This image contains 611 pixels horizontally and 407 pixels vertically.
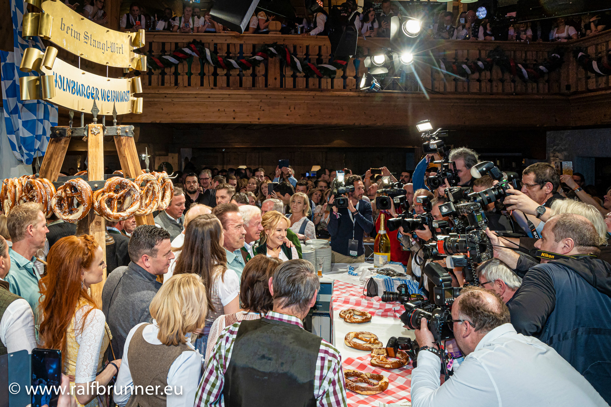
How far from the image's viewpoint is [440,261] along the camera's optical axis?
267 centimetres

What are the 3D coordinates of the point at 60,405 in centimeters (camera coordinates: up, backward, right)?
(-81, -172, -99)

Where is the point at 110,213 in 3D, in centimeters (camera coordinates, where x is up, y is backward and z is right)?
(-7, -277, -126)

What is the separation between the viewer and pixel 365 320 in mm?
2949

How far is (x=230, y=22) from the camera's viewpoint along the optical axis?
12.7 ft

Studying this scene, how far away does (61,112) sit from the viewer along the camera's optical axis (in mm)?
6633

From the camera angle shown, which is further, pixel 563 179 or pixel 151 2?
pixel 151 2

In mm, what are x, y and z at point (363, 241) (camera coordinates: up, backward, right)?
(-449, -5066, 682)

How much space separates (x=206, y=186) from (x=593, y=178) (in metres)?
8.63

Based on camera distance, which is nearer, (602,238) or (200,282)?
(200,282)

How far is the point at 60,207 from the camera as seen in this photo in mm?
2744

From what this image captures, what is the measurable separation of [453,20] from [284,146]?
581 centimetres

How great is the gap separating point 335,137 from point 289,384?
922 cm

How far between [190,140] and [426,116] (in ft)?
18.2

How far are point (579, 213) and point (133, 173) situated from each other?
10.1 feet

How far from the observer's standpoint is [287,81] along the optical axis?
317 inches

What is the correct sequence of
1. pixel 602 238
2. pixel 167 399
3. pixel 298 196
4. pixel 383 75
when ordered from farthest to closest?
pixel 383 75 > pixel 298 196 > pixel 602 238 > pixel 167 399

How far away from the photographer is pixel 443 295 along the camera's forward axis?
1960 millimetres

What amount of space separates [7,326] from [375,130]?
9499 millimetres

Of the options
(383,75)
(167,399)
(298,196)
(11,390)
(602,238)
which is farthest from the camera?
(383,75)

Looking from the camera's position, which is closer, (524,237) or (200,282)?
(200,282)

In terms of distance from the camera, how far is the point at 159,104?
7789mm

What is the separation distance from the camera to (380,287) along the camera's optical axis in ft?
11.5
